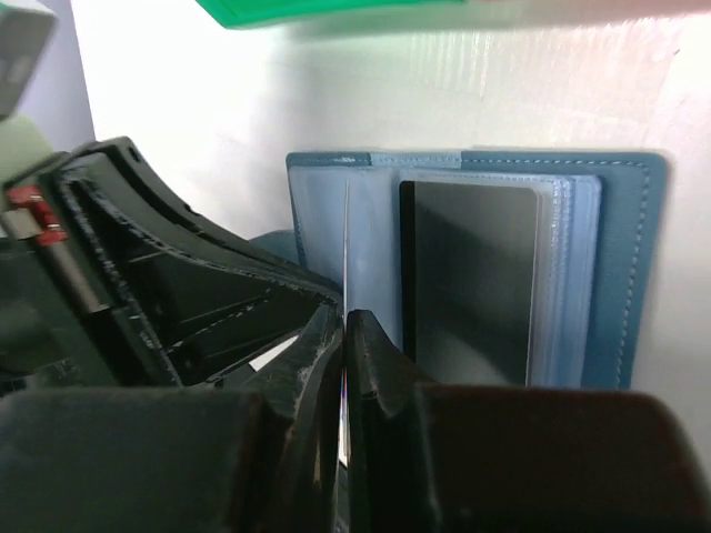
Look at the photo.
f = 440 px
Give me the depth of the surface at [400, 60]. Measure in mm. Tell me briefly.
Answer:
The z-distance from the camera to the surface at [400, 60] is 153 millimetres.
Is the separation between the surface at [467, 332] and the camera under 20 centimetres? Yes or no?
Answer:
Yes.
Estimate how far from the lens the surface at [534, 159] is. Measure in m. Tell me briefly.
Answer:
The surface at [534, 159] sits 0.124 metres from the camera.
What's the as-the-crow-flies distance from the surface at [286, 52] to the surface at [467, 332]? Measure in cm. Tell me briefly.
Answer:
From the surface at [286, 52] to the surface at [467, 332] it is 15.0 centimetres.
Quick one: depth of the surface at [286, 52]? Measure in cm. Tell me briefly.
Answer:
The distance from the camera to the surface at [286, 52] is 20.1 centimetres.
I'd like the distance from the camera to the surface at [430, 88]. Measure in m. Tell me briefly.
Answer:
The depth of the surface at [430, 88] is 0.147 metres.
